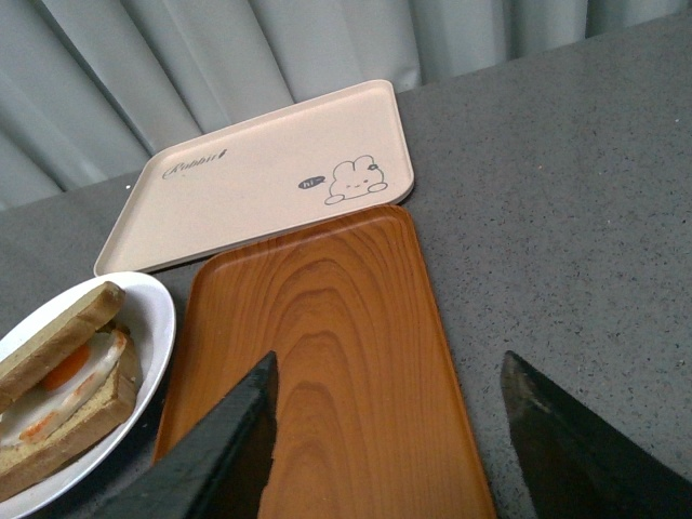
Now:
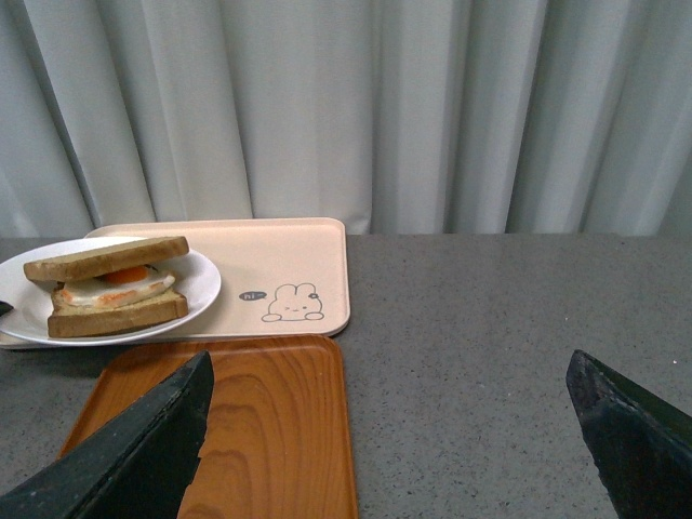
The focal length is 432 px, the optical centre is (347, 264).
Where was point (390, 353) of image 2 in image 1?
[465, 206]
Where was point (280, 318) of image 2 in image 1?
[343, 197]
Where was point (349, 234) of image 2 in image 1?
[399, 91]
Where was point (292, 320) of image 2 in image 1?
[355, 197]
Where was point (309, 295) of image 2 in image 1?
[368, 167]
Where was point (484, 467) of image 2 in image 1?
[587, 302]
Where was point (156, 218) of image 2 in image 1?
[201, 131]
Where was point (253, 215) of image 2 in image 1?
[294, 100]
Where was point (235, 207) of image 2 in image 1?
[274, 96]
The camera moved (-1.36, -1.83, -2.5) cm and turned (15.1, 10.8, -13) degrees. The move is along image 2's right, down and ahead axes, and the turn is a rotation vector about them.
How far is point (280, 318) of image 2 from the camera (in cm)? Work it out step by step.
Same point in image 1: (343, 197)
Lens distortion: small
With the camera's turn undone = (343, 197) rotated by (-15.1, -10.8, 13) degrees = (263, 302)
Parallax in x = 263 - 280 = -17 px
Pixels from centre = 263 - 347 = -84 px
Depth = (focal length * move right - pixels from centre * move ahead) / parallax = (432 * (-1.36) - (-84) * (-2.5)) / (-17) = (-587.52 - 210) / (-17) = -797.52 / (-17) = 46.9 cm
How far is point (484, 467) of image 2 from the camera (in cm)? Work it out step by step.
Same point in image 1: (587, 302)
Lens distortion: small
With the camera's turn undone = (587, 302) rotated by (-15.1, -10.8, 13) degrees = (476, 459)
Parallax in x = 476 - 484 = -8 px, too small to triangulate
Estimated depth ~ 32.2 cm
